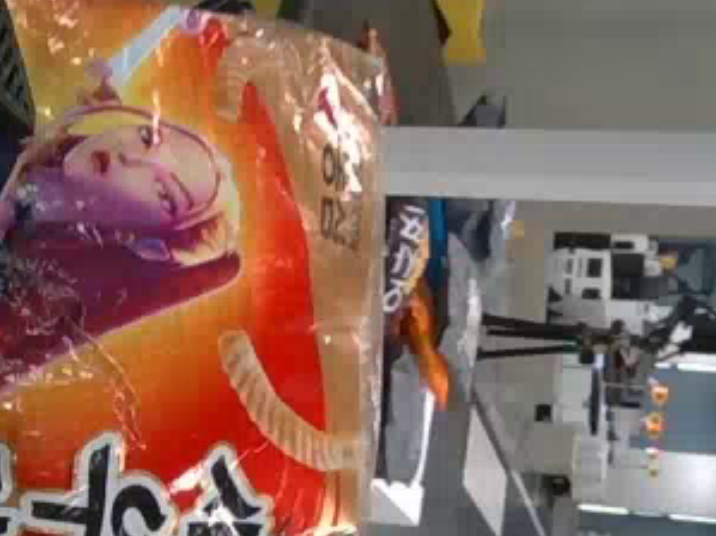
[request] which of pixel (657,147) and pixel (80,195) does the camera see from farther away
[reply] Pixel (657,147).
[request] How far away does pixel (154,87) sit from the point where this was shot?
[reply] 0.218 m.
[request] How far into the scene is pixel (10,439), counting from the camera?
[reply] 0.192 m.
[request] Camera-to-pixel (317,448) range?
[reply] 0.230 m.
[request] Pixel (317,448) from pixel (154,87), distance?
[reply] 0.093 m.
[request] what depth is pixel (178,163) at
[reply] 0.216 m.
